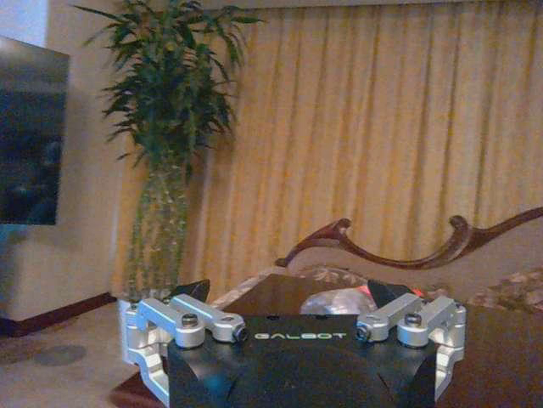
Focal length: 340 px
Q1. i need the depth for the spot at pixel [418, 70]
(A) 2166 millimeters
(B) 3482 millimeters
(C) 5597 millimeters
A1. A

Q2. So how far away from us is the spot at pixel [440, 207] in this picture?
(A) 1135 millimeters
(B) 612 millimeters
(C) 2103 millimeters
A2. C

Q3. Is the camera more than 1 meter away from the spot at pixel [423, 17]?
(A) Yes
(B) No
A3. A

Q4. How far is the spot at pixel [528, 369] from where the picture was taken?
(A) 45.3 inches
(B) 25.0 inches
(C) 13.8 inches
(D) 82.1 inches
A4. C

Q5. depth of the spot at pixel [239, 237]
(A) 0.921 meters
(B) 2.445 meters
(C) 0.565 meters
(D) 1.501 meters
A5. B

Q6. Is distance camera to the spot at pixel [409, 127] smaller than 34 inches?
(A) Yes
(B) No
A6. B

